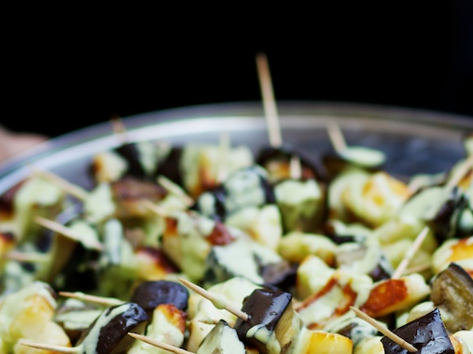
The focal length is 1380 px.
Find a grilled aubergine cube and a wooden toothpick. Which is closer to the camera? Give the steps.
Grilled aubergine cube: at (105, 346), depth: about 53.5 cm
Wooden toothpick: at (269, 100), depth: about 67.4 cm
Depths: 53.5 < 67.4
Answer: grilled aubergine cube
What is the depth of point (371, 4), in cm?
77.2
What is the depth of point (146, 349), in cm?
53.8
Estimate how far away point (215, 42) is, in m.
0.761
